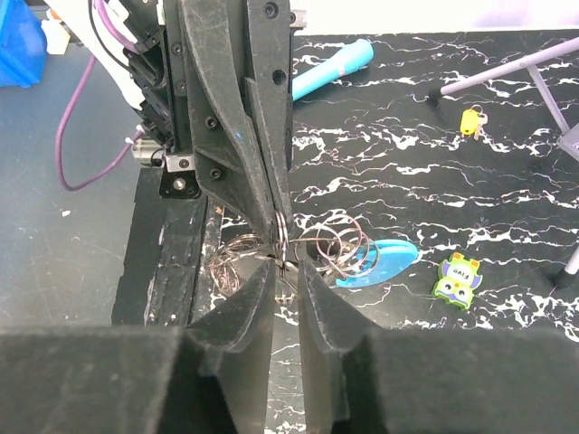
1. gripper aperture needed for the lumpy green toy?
About 5.3 centimeters.
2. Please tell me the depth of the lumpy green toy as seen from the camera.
The camera is 48.5 centimeters from the lumpy green toy.
